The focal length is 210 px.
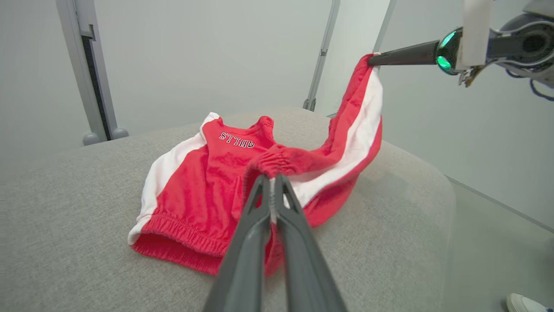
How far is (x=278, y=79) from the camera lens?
0.989 m

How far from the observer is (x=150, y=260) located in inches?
6.99

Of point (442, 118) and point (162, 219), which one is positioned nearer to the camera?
point (162, 219)

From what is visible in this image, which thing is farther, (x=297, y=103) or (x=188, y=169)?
(x=297, y=103)

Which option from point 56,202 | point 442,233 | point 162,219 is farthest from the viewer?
point 442,233

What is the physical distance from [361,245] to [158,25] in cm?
70.3

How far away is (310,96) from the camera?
124.6 cm

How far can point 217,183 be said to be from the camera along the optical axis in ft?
0.822

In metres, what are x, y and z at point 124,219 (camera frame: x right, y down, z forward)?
(-0.151, 0.052, 0.206)

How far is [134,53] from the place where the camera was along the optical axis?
55.1 centimetres

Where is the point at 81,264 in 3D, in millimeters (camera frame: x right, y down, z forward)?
(-157, 80, 163)

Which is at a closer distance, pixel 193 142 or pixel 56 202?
pixel 56 202

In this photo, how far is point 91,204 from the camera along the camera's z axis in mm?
213

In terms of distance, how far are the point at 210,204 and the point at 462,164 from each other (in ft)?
4.056

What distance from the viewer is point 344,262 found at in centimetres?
21.8

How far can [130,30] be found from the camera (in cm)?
52.0

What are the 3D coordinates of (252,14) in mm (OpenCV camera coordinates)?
(-88, -530, 738)

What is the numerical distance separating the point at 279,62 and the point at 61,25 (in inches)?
28.20

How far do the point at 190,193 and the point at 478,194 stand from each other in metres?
1.327

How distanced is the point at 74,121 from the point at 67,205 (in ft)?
1.525

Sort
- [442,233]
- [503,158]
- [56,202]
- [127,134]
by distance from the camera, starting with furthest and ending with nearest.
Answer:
[503,158]
[127,134]
[442,233]
[56,202]

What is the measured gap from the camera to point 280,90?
1.043 metres

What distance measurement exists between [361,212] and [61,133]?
709 millimetres
